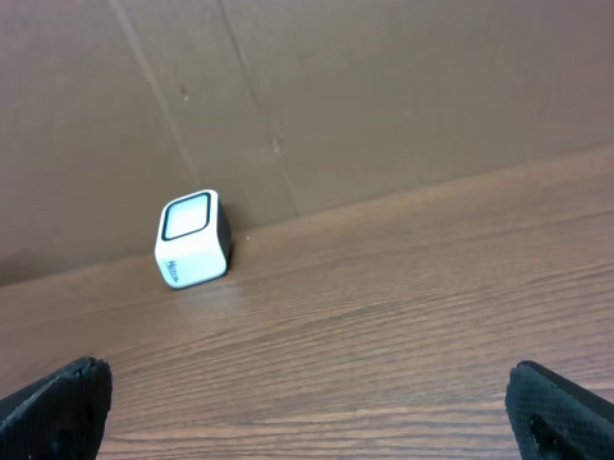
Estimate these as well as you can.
<question>Which one's nearer, pixel (468, 65) or pixel (81, 398)?
A) pixel (81, 398)
B) pixel (468, 65)</question>
<answer>A)</answer>
<question>does pixel (415, 23) exceed 0.3 metres in distance from the camera
A) Yes
B) No</question>
<answer>A)</answer>
<question>Estimate the camera's range to pixel (122, 295).
A) 0.612 metres
B) 0.886 metres</question>
<answer>A)</answer>
